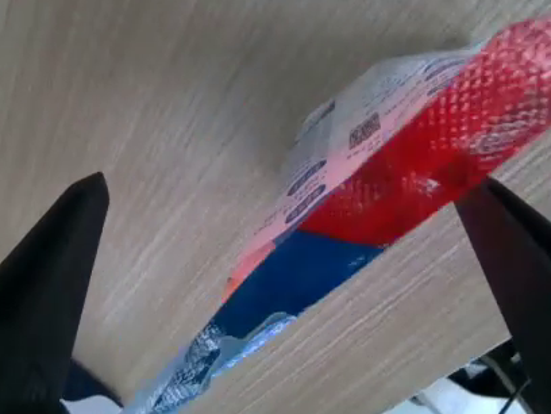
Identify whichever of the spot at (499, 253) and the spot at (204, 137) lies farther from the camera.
The spot at (204, 137).

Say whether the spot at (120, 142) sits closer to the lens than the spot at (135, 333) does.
Yes.

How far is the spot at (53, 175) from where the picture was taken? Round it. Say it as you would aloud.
Twelve inches.

